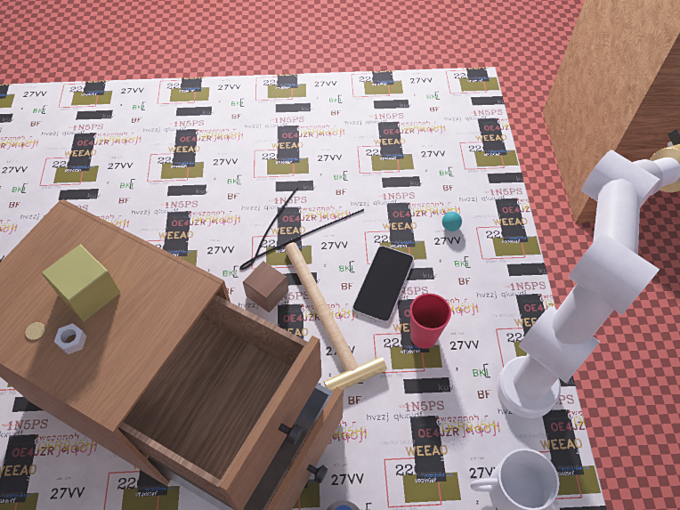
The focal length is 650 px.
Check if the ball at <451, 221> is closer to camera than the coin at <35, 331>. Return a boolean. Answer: False
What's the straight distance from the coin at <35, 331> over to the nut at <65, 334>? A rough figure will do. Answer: 46 mm.
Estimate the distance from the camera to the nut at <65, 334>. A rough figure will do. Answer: 854 mm.
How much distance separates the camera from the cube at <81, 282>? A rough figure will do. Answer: 835 mm.
